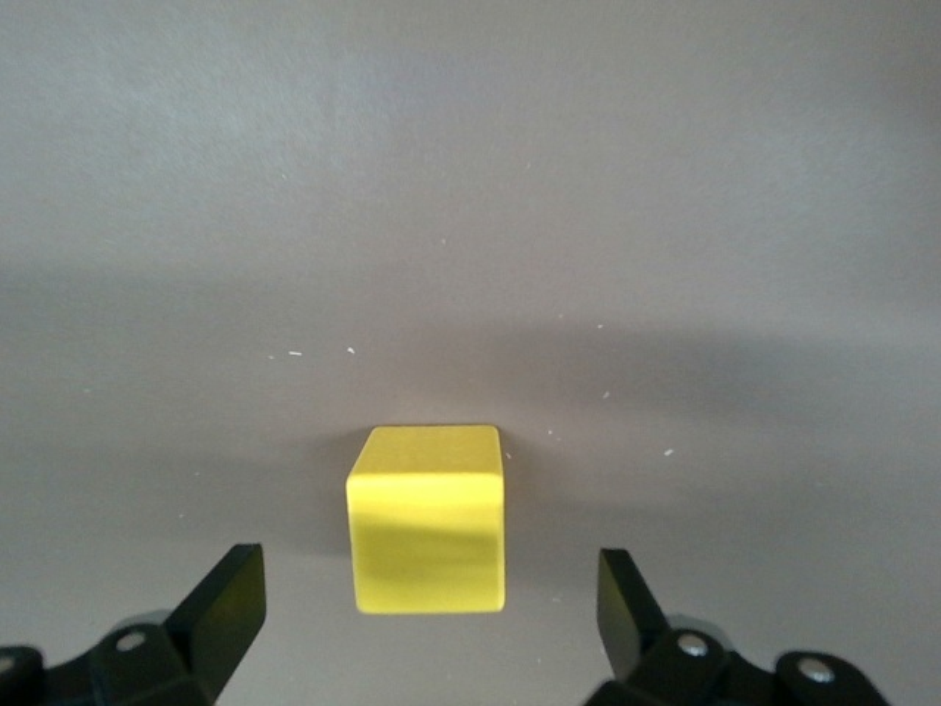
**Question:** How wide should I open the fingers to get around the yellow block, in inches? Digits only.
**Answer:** 1.9

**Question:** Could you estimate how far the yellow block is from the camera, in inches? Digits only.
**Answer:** 7.0

